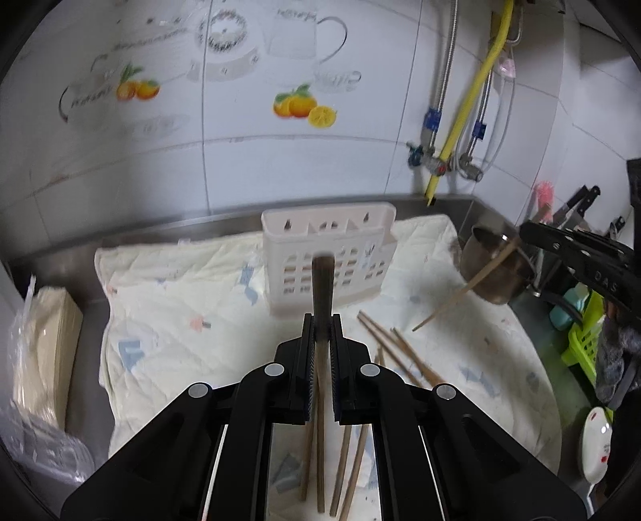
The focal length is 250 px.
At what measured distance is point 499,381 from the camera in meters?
0.28

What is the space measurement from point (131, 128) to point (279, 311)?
344 mm

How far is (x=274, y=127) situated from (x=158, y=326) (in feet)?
1.10

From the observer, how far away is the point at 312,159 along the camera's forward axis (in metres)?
0.37

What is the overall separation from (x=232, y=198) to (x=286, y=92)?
181 millimetres

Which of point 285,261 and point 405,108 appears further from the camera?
point 405,108

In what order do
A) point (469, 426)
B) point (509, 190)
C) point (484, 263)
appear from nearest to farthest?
point (469, 426) → point (484, 263) → point (509, 190)

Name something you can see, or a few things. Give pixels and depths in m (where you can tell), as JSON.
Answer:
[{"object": "cream utensil caddy", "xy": [352, 240], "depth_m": 0.300}, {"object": "quilted mat", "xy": [180, 320], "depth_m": 0.313}, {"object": "steel saucepan", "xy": [500, 271], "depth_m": 0.372}, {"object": "steel worktop", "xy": [92, 289]}]

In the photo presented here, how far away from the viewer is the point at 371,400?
2.53 inches

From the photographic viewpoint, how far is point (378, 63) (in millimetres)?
295

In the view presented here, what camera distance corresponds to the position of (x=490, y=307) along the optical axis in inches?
16.30

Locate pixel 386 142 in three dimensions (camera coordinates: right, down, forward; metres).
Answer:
(0.114, -0.210, 0.400)

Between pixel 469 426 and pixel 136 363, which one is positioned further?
pixel 136 363

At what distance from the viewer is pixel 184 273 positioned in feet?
1.13

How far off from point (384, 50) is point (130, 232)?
1.602 ft

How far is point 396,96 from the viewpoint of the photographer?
1.131 feet

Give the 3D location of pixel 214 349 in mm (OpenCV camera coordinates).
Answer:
(-145, 122, 293)

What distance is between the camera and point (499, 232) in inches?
19.47
